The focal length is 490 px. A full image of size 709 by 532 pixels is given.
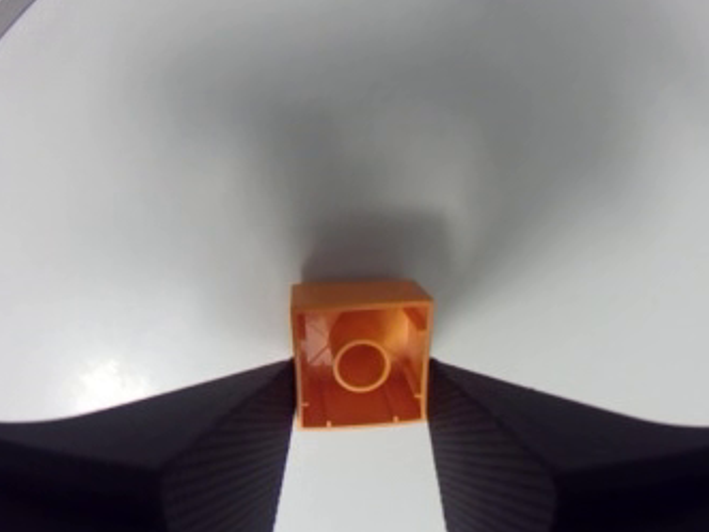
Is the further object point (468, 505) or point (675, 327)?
point (675, 327)

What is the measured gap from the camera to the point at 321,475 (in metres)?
0.140

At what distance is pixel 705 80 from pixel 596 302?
8.8 centimetres

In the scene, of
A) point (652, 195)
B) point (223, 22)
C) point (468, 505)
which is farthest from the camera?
point (652, 195)

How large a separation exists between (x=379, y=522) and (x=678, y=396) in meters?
0.123

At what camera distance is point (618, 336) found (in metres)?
0.143

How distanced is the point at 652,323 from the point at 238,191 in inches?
5.48

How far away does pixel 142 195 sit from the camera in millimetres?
115

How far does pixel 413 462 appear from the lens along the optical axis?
0.143 meters

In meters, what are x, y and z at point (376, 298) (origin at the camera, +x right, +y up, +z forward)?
(0.005, -0.007, 0.111)

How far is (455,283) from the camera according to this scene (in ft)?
0.428

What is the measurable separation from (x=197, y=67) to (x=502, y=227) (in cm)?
9.1

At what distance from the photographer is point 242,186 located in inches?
4.63

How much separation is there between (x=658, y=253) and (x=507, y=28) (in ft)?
0.287

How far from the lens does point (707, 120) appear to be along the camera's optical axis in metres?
0.129

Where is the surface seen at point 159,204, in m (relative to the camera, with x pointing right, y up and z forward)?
(-0.050, 0.015, 0.116)

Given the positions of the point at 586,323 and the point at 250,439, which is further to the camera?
the point at 586,323

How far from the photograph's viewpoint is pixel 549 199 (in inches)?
5.05

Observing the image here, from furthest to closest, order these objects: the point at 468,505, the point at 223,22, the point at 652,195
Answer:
1. the point at 652,195
2. the point at 223,22
3. the point at 468,505

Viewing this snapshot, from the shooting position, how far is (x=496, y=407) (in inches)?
2.74

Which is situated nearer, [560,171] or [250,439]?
[250,439]

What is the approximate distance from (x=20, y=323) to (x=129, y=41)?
8.6 cm

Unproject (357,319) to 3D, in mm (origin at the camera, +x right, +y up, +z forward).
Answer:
(1, -13, 114)
